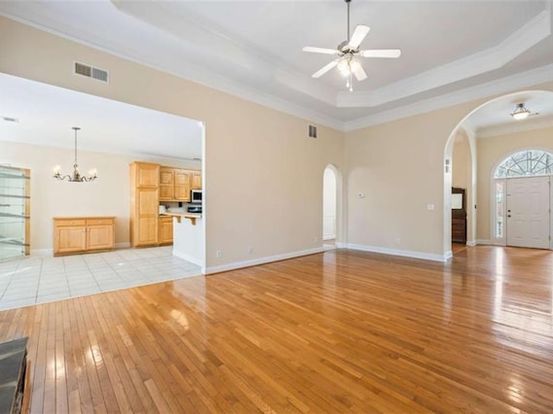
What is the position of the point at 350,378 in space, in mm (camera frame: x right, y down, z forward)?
(536, 1241, 1833)

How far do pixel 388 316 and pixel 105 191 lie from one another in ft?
26.6

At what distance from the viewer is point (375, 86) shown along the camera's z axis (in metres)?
5.53

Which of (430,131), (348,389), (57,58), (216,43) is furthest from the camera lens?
(430,131)

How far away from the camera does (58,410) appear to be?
1.62 meters

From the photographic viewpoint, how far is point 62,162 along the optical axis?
7.12m

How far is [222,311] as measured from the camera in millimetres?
3053

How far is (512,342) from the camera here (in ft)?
7.27

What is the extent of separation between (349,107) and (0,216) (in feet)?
27.9

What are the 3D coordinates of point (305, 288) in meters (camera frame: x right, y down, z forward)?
(0.44, 1.22, 3.82)

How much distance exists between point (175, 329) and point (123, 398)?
3.02 ft

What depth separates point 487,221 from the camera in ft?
25.0

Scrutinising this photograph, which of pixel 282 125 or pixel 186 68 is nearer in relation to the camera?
pixel 186 68

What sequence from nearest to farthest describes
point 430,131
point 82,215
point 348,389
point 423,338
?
1. point 348,389
2. point 423,338
3. point 430,131
4. point 82,215

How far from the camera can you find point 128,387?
1808mm

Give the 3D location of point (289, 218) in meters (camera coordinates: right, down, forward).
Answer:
(0.32, 0.25, 5.86)

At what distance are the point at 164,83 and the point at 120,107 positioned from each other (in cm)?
75

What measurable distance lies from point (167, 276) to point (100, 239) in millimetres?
3836

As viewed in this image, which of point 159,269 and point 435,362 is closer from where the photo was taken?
point 435,362

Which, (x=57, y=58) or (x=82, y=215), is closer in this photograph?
(x=57, y=58)

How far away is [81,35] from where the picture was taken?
3.36 meters

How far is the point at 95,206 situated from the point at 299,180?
595 centimetres

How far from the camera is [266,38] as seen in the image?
3.95 m
